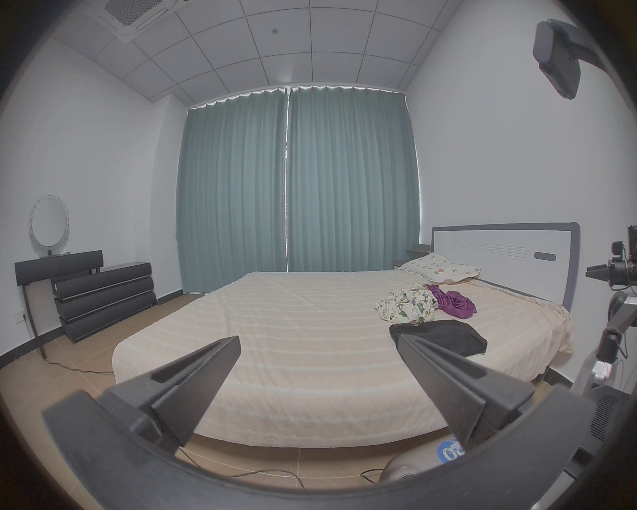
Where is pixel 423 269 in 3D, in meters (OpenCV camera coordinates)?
(0.912, 0.120, 1.326)

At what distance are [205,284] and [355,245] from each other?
2056 millimetres

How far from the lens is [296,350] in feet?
1.66

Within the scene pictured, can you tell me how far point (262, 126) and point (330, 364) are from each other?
2.54 meters

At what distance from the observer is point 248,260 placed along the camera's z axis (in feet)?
6.75

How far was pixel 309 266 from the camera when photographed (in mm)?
2058

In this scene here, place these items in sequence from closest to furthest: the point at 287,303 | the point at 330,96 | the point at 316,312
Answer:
the point at 316,312, the point at 287,303, the point at 330,96

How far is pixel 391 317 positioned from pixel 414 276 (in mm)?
861

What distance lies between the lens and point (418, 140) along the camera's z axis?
1.75 m

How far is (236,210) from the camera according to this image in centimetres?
198.4

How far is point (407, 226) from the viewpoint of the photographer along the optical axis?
2.01m

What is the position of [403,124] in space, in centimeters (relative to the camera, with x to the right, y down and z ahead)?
(117.9, -177.4, 182.7)

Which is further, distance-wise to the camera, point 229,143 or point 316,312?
point 229,143

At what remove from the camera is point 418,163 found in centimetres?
184.6

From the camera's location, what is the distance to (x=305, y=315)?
2.469 feet

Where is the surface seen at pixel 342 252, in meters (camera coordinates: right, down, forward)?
(0.313, -0.025, 2.036)

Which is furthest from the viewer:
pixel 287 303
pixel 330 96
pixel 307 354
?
pixel 330 96

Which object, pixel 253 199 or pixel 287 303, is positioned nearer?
pixel 287 303

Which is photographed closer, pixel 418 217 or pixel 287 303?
pixel 287 303

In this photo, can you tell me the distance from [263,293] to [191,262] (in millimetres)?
1716

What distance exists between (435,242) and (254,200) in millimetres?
2125

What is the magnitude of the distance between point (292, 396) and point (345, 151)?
2275 mm

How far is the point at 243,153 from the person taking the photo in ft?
6.23
